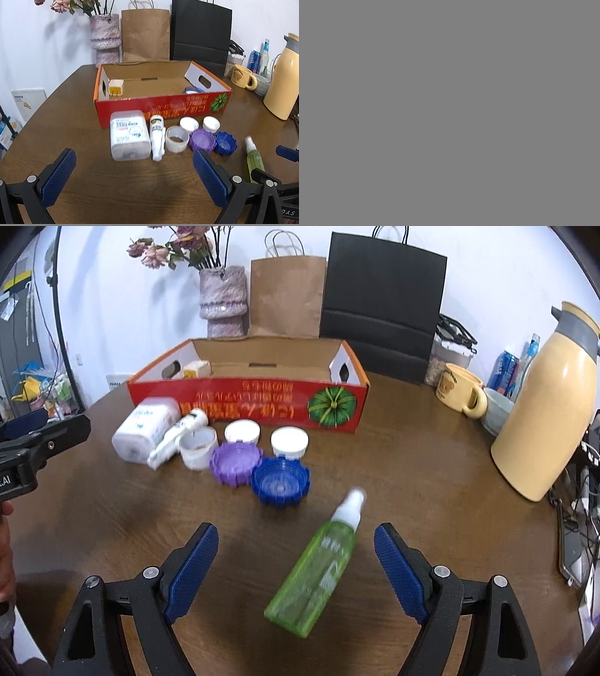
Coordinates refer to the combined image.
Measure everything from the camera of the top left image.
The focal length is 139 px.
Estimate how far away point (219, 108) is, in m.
0.311
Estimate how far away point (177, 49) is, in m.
0.491
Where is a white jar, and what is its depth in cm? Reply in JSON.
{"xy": [129, 138], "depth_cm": 20.9}
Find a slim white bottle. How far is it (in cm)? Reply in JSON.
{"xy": [157, 136], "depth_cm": 23.1}
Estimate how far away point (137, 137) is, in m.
0.211
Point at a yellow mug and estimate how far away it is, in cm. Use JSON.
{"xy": [242, 76], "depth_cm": 43.8}
